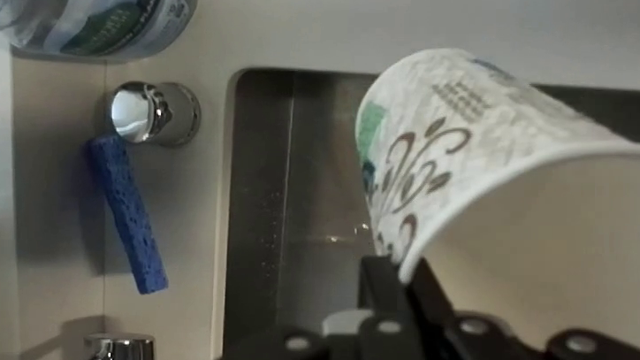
Where along the depth axis is the spot at pixel column 248, row 172, counting from the camera? In cm, please.
It's about 53.1 cm away.
checking depth order, the spot at pixel column 24, row 311 or the spot at pixel column 597, row 295 nearer the camera?
The spot at pixel column 597, row 295 is closer to the camera.
Does the spot at pixel column 285, row 317 lie farther from the camera than the spot at pixel column 422, row 66? True or false?
True.
